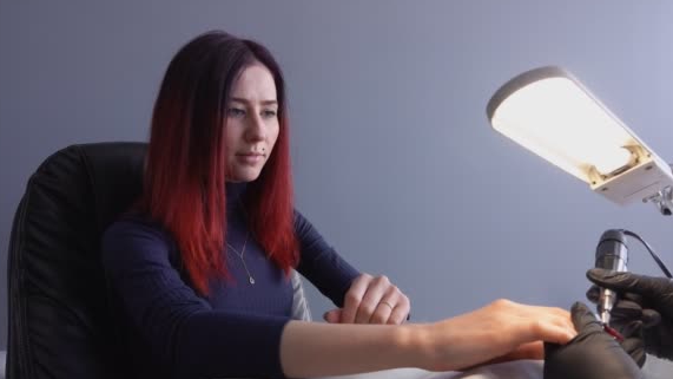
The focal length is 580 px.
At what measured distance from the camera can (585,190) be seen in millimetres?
1730

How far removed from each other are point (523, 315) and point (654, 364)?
2.27ft

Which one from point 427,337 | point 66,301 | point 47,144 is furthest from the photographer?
point 47,144

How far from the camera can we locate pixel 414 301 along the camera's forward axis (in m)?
1.60

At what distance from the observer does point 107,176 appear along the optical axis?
1.00m

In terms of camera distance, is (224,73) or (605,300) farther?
(224,73)

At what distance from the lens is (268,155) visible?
1066 mm

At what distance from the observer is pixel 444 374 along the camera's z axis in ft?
2.17

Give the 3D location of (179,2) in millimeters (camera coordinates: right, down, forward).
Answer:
(-372, -441, 1368)

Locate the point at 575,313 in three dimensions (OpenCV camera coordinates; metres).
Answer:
(0.28, 0.14, 0.67)

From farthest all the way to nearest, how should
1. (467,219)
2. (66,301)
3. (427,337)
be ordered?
(467,219)
(66,301)
(427,337)

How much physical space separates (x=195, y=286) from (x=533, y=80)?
1.93ft

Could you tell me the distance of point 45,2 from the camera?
1.27m

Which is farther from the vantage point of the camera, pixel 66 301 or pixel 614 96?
pixel 614 96

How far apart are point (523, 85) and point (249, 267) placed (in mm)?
596

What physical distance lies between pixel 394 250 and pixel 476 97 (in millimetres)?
488

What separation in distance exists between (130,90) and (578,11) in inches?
50.1

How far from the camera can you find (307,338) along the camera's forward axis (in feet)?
2.16

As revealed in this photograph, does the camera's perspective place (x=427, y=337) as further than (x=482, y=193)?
No

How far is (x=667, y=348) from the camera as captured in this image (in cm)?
86

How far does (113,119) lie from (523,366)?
1.07 meters

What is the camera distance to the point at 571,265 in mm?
1730

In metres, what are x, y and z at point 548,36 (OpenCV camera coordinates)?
(0.62, -0.44, 1.67)
